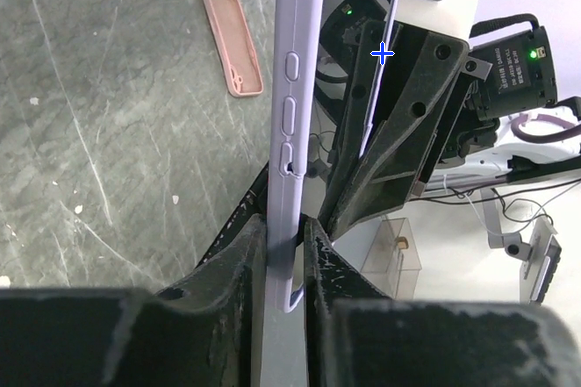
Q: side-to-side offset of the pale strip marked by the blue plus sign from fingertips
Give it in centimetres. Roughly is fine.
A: right 5 cm
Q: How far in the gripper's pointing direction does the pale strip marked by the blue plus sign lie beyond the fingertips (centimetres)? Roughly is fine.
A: approx. 10 cm
